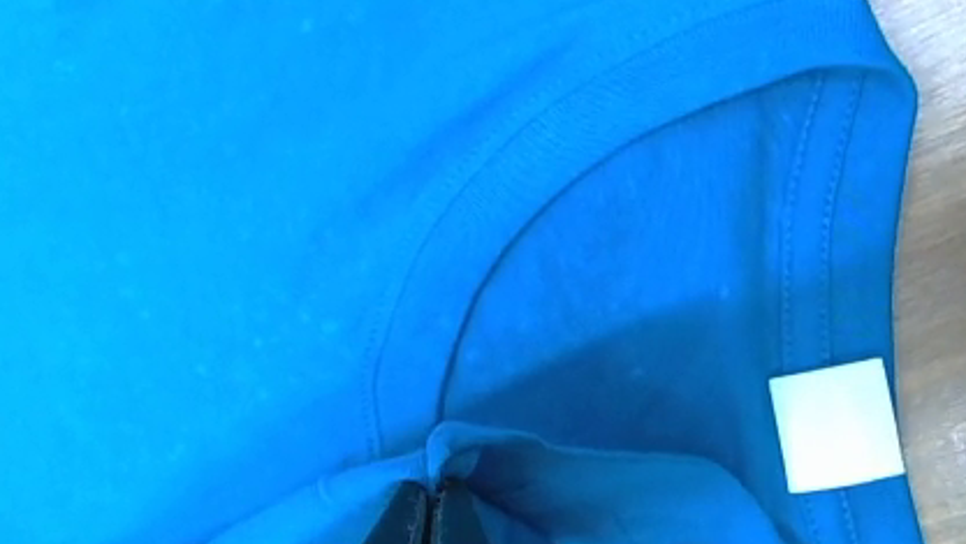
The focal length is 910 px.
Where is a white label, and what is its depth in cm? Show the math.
Pixel: (837, 415)
Edge pixels: (779, 438), (893, 416)
Apparent size = sqrt((893 - 779)^2 + (438 - 416)^2) = 116 px
True size ≈ 2.4 cm
Depth = focal length * true size / apparent size = 910 * 2.4 / 116 = 18.8 cm
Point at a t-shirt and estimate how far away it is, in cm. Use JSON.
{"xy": [209, 179], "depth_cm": 23.5}
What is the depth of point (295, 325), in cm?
23.8
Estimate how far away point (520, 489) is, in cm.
19.1
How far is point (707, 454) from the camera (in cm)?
21.0
